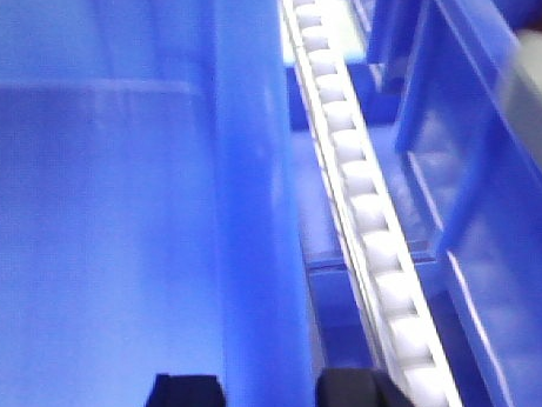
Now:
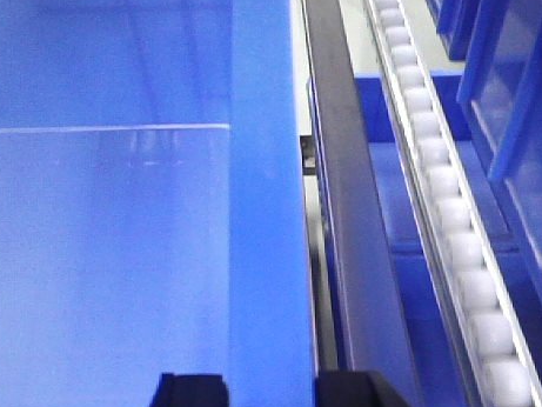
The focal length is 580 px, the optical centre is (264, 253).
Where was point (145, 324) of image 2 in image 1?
[103, 352]
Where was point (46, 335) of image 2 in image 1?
out of view
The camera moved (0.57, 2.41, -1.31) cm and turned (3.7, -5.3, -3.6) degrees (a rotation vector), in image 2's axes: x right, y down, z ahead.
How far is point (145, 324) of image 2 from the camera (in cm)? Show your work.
In image 1: (103, 352)
Lens distortion: small
With the camera's turn undone = (103, 352) rotated by (-3.7, 5.3, 3.6) degrees = (151, 380)
Parallax in y = 380 − 324 = 56 px
Pixels from centre = 380 − 253 = 127 px
Depth = (focal length × move down − pixels from centre × move ahead) ÷ parallax = (580 × 2.41 − 127 × (-1.31)) ÷ 56 = (1397.8 − (-166.37)) ÷ 56 = 1564.17 ÷ 56 = 27.9 cm
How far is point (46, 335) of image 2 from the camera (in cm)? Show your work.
In image 1: out of view, so can't triangulate
Depth by eye ≈ 26.9 cm
